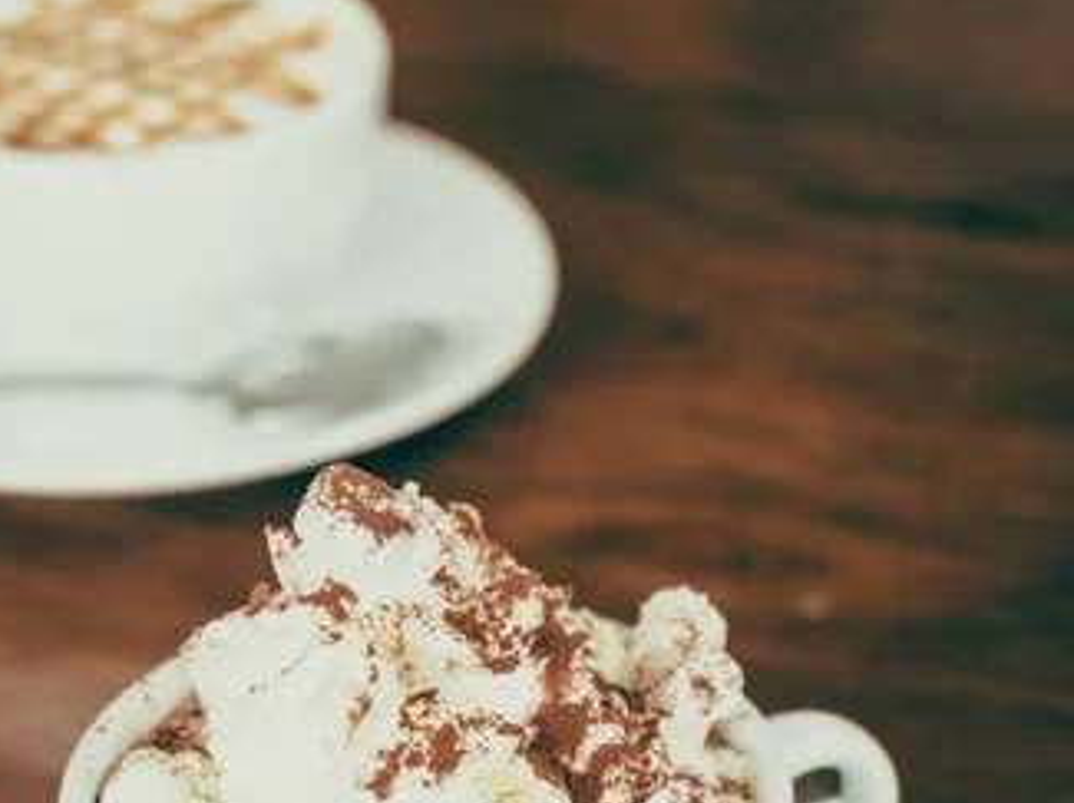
Q: In this image, which is closer: the hot chocolate drink seen at column 431, row 758 or the surface at column 1019, row 444?
A: The hot chocolate drink seen at column 431, row 758 is closer.
Q: Report the depth value at the surface at column 282, row 626. A rough figure will do.
A: The surface at column 282, row 626 sits about 18 inches away.
Q: Please determine how far apart the surface at column 282, row 626 and the hot chocolate drink seen at column 431, row 758 are. A rough figure will do.
A: About 1 inch.
Q: How far is the surface at column 24, row 731 from where the picture was taken? A rough figure will do.
A: Close to 24 inches.
Q: Please estimate how far the surface at column 1019, row 444 lies from the surface at column 24, row 731. A rough figure will do.
A: About 8 inches.
Q: Estimate the distance between the camera and the surface at column 361, row 556. A rough figure will do.
A: Its depth is about 19 inches.
